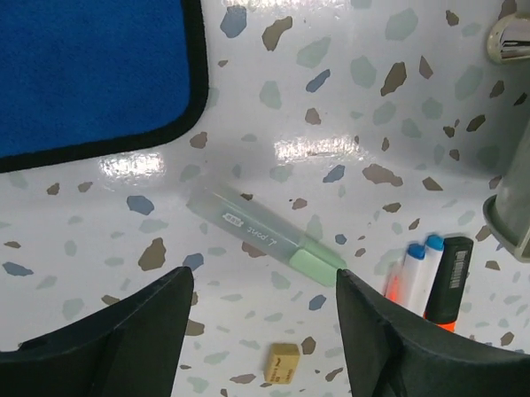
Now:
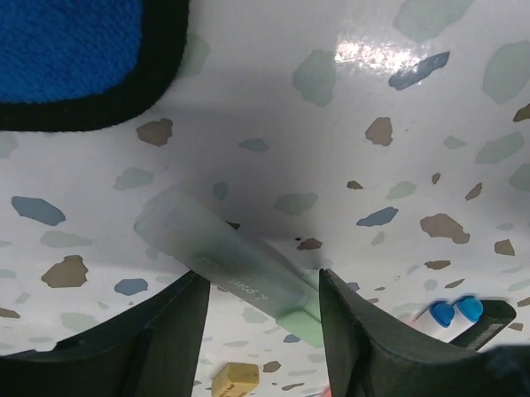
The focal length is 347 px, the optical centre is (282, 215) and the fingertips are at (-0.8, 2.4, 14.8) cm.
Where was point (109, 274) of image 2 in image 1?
[178, 252]
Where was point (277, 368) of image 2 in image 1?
[314, 347]
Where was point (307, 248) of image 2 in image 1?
[298, 207]
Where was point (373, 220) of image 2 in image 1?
[332, 176]
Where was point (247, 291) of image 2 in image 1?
[261, 238]
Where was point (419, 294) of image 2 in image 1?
[393, 239]
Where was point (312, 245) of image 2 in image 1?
[301, 204]
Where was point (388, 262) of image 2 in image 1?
[357, 211]
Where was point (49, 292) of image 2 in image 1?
[142, 276]
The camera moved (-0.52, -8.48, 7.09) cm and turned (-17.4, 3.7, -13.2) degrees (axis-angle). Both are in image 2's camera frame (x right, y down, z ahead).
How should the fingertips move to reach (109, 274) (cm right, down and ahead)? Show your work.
Match in image 1: (178, 252)
Lens distortion: small
Without the rotation = (178, 252) rotated by (17.4, -3.7, 13.2) degrees = (157, 117)
Shift in y = 117 − 274 = -157 px
Pixels from centre = 117 − 215 = -98 px
Depth = (focal length × move down − pixels from centre × move ahead) ÷ shift = (347 × (-8.48) − (-98) × 7.09) ÷ (-157) = (-2942.56 − (-694.82)) ÷ (-157) = -2247.74 ÷ (-157) = 14.3 cm
Right of the camera = (x − centre x) × depth ÷ focal length = (109 − 282) × 14.3 ÷ 347 = -7.1 cm
Down from the camera = (y − centre y) × depth ÷ focal length = (274 − 215) × 14.3 ÷ 347 = 2.4 cm
Offset = (right, down, depth) − fingertips = (-7.1, 2.4, 14.3) − (-0.8, 2.4, 14.8) = (-6.3, 0.0, -0.5) cm
Would closing now pinch that exact spot? no
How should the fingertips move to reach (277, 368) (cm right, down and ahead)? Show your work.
Match in image 1: (314, 347)
Lens distortion: small
Without the rotation = (314, 347) rotated by (17.4, -3.7, 13.2) degrees = (273, 237)
Shift in y = 237 − 368 = -131 px
Pixels from centre = 237 − 215 = 22 px
Depth = (focal length × move down − pixels from centre × move ahead) ÷ shift = (347 × (-8.48) − 22 × 7.09) ÷ (-131) = (-2942.56 − 155.98) ÷ (-131) = -3098.54 ÷ (-131) = 23.7 cm
Right of the camera = (x − centre x) × depth ÷ focal length = (277 − 282) × 23.7 ÷ 347 = -0.3 cm
Down from the camera = (y − centre y) × depth ÷ focal length = (368 − 215) × 23.7 ÷ 347 = 10.4 cm
Offset = (right, down, depth) − fingertips = (-0.3, 10.4, 23.7) − (-0.8, 2.4, 14.8) = (0.5, 8.0, 8.9) cm
Would closing now pinch that exact spot? no
